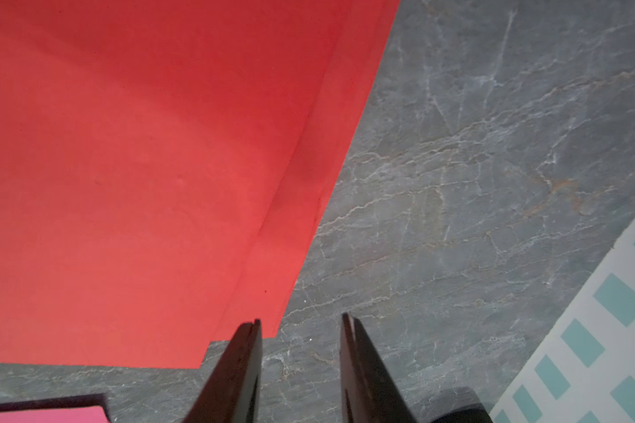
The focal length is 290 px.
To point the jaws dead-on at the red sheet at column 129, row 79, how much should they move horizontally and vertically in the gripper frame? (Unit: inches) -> Go 2.0 in to the left and 2.9 in up.
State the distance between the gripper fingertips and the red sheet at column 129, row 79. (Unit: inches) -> The gap is 3.7 in.
